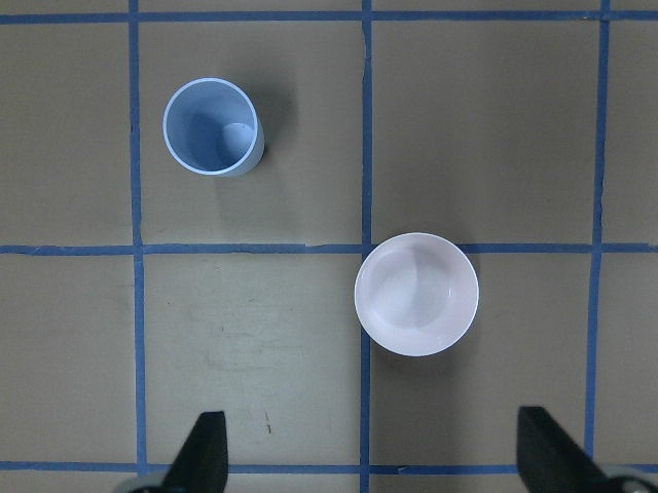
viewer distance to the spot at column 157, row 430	51.3 cm
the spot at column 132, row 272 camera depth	50.4 cm
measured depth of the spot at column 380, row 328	48.6 cm
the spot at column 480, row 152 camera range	49.3 cm
